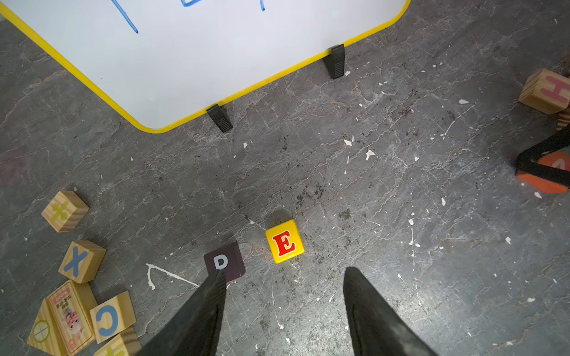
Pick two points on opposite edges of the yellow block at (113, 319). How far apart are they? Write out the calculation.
True size: about 3.0 cm
Edges: (104, 302), (120, 331)
Size in pixels = sqrt((120 - 104)^2 + (331 - 302)^2) = 33 px
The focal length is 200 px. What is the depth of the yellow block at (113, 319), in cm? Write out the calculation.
Depth = focal length * true size / size in pixels = 200 * 3.0 / 33 = 18.2 cm
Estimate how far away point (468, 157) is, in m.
0.199
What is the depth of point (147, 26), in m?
0.146
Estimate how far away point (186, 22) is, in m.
0.152
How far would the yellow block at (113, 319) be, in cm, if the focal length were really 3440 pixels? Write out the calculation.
Depth = focal length * true size / size in pixels = 3440 * 3.0 / 33 = 312.7 cm
